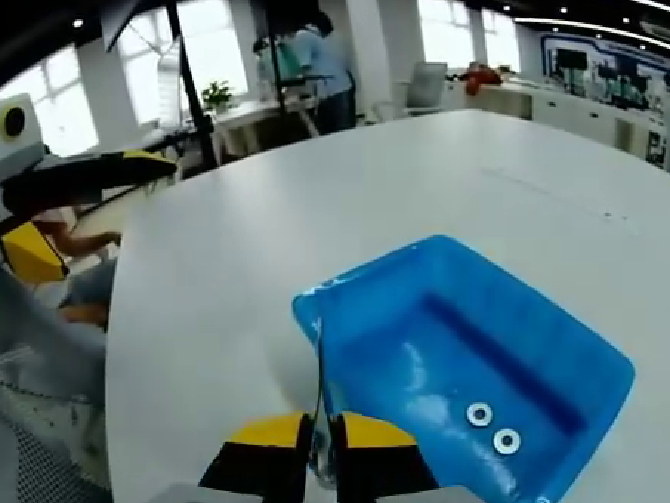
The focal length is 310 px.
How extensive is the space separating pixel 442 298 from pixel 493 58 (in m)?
6.34

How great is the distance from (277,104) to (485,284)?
81.63 inches

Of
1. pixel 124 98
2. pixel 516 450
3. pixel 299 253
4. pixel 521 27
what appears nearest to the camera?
pixel 516 450

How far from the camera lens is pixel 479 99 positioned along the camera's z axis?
237.5 centimetres

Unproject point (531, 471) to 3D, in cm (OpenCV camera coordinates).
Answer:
(10.7, 11.5, 11.0)

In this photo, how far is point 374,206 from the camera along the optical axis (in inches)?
15.43

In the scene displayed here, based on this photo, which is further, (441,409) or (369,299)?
(369,299)

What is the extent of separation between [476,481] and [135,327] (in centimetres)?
30.1

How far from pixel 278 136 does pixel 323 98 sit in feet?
1.94

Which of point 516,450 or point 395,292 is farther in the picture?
point 395,292

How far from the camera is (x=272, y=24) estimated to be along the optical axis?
1.41 metres

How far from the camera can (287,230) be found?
1.203 ft

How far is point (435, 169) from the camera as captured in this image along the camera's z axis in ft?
1.59

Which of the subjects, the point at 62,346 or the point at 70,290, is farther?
the point at 70,290

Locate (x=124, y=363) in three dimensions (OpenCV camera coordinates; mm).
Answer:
(-180, 96, 212)

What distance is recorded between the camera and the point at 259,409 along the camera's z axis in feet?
0.57

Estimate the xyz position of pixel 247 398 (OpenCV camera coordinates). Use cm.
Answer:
(-5.6, 9.6, 18.3)

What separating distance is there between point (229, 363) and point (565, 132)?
1.02 m

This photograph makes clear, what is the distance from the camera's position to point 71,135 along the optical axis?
8.571 feet

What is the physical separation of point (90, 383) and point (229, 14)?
4.36 metres

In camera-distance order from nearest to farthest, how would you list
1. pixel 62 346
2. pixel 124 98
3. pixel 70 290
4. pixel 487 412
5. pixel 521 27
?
pixel 487 412, pixel 62 346, pixel 70 290, pixel 124 98, pixel 521 27

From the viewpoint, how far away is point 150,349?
0.737 feet

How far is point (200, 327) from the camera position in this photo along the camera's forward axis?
0.24 m
